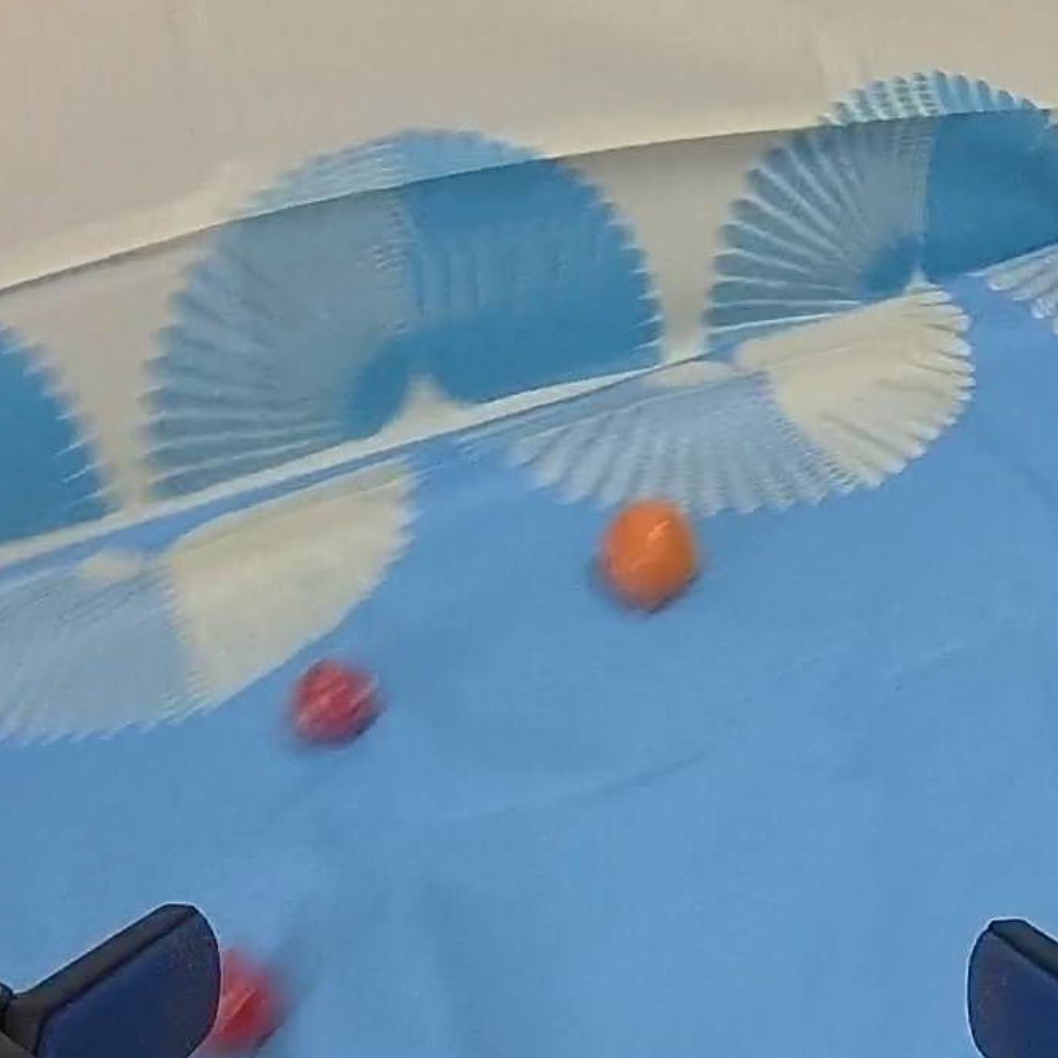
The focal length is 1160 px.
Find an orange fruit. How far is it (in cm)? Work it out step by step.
Location: (644, 554)
Edge pixels: (612, 589), (684, 517)
Span in the image = sqrt((684 - 612)^2 + (589 - 517)^2) = 102 px
Physical span ≈ 4.0 cm
Depth = focal length * physical span / span in the image = 1160 * 4.0 / 102 = 45.5 cm
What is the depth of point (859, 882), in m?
0.355
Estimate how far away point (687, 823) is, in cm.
38.1
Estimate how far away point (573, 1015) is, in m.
0.331
